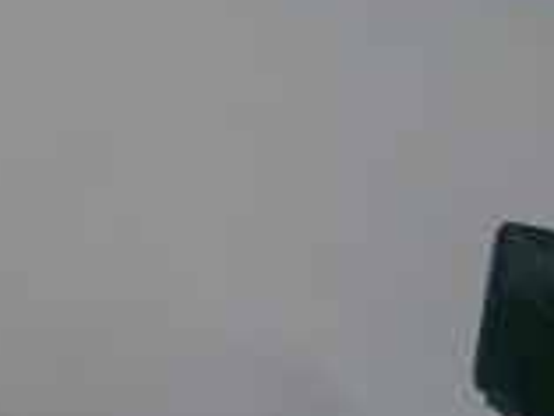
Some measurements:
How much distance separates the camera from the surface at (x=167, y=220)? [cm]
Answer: 20.3 cm
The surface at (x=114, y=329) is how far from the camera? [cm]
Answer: 17.2 cm
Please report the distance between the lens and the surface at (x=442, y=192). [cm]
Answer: 24.8 cm
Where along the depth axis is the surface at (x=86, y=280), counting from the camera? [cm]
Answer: 18.0 cm
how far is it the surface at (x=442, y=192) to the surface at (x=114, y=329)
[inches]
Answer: 4.7 in
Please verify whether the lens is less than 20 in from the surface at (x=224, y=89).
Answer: yes
